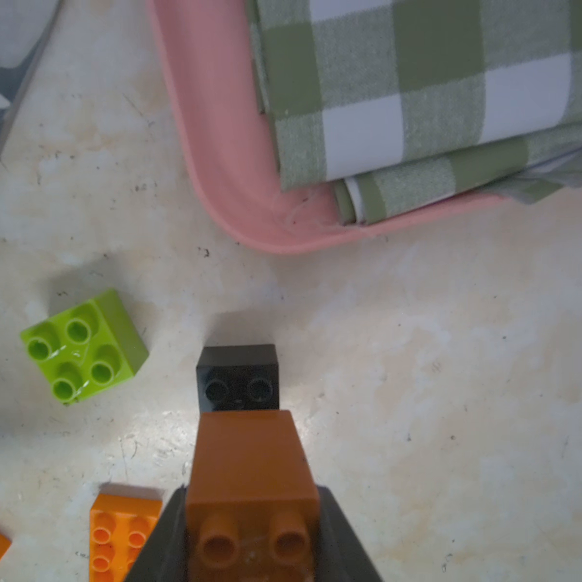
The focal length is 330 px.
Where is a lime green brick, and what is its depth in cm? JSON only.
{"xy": [88, 350], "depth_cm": 12.3}
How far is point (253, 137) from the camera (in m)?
0.121
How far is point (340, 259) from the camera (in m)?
0.134
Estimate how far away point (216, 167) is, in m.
0.121
